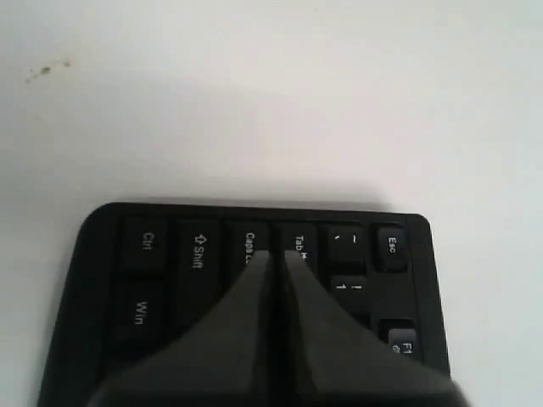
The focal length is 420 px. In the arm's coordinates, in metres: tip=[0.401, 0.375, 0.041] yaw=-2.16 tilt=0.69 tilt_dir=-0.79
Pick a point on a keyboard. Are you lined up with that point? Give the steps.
Keyboard: at (153, 266)
Spot straight below the gripper: (251, 309)
Offset right in the picture ~ -0.038 m
Offset up in the picture ~ 0.014 m
Picture right, in the arm's axes = (cos(yaw), sin(yaw)) = (cos(-2.16), sin(-2.16)) = (-0.556, -0.831)
Picture up, in the arm's axes = (-sin(yaw), cos(yaw)) = (0.831, -0.556)
Move = offset right * picture right + offset up * picture up = -0.038 * (-0.556, -0.831) + 0.014 * (0.831, -0.556) = (0.033, 0.024) m
Goal = tip + move = (0.401, 0.375) + (0.033, 0.024) = (0.434, 0.399) m
Length of the move = sqrt(0.033**2 + 0.024**2) = 0.041 m
Lined up (within 0.02 m)? 0.041 >= 0.02, so no
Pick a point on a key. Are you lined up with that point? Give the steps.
Key: at (198, 287)
Spot straight below the gripper: (251, 309)
Offset right in the picture ~ -0.022 m
Offset up in the picture ~ 0.007 m
Picture right, in the arm's axes = (cos(yaw), sin(yaw)) = (cos(-2.16), sin(-2.16)) = (-0.556, -0.831)
Picture up, in the arm's axes = (-sin(yaw), cos(yaw)) = (0.831, -0.556)
Move = offset right * picture right + offset up * picture up = -0.022 * (-0.556, -0.831) + 0.007 * (0.831, -0.556) = (0.018, 0.014) m
Goal = tip + move = (0.401, 0.375) + (0.018, 0.014) = (0.419, 0.389) m
Length of the move = sqrt(0.018**2 + 0.014**2) = 0.023 m
Lined up (within 0.02 m)? 0.023 >= 0.02, so no
